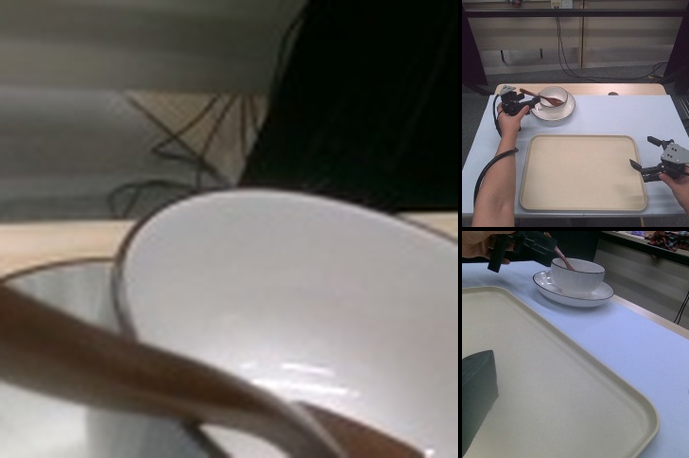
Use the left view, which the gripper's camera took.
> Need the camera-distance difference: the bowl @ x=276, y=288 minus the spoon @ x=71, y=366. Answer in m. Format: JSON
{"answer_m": 0.11}
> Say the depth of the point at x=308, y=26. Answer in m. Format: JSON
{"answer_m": 1.37}
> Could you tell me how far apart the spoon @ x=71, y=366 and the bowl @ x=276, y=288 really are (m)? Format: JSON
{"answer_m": 0.11}
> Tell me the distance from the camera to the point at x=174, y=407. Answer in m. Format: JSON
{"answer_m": 0.12}
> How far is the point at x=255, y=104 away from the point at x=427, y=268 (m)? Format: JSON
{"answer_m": 1.79}
